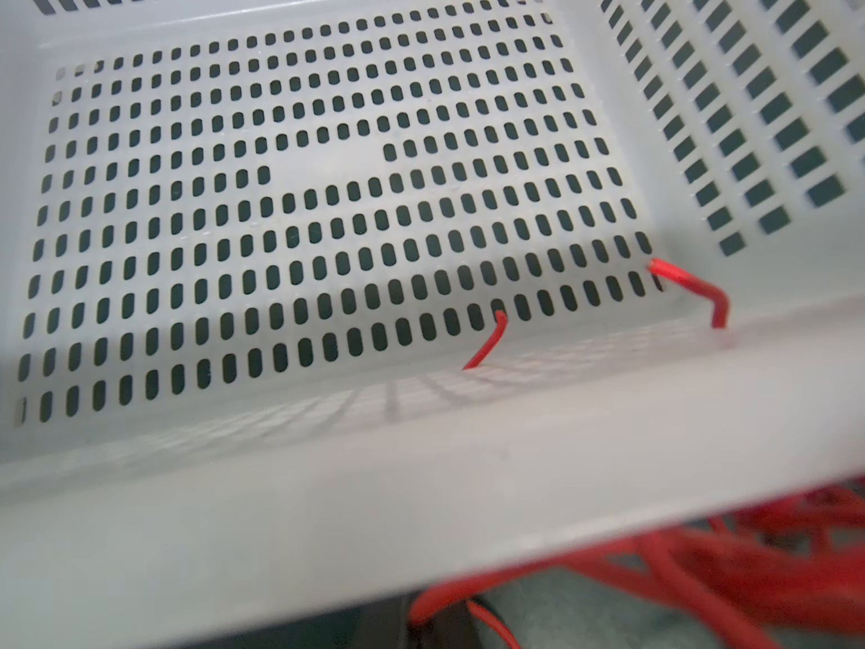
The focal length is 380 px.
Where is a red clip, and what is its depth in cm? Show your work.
Location: (499, 314)
Endpoints: (474, 367), (505, 312)
Apparent size = √((505 - 474)² + (367 - 312)²) = 63 px
Physical size ≈ 2.4 cm
Depth = focal length × physical size / apparent size = 380 × 2.4 / 63 = 14.5 cm
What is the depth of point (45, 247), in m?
0.158
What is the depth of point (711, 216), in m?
0.146
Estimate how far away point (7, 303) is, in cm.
14.9
